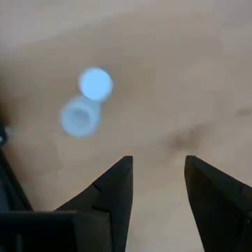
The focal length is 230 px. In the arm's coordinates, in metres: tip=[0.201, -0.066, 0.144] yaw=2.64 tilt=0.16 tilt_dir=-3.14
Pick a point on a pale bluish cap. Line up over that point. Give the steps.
Pale bluish cap: pixel (87, 101)
Spot straight below the gripper: (125, 108)
Gap right in the image: about -0.038 m
Gap up in the image: about 0.017 m
Image right, in the arm's axes = (cos(yaw), sin(yaw)) = (cos(2.64), sin(2.64)) = (-0.877, 0.481)
Image up, in the arm's axes = (-sin(yaw), cos(yaw)) = (-0.481, -0.877)
Move = gap right * image right + gap up * image up = -0.038 * (-0.877, 0.481) + 0.017 * (-0.481, -0.877) = (0.025, -0.033) m
New position = tip + move = (0.201, -0.066) + (0.025, -0.033) = (0.226, -0.099) m
Distance to move = sqrt(0.025^2 + (-0.033)^2) = 0.041 m
Lined up already (within 0.02 m)? 0.041 >= 0.02, so no
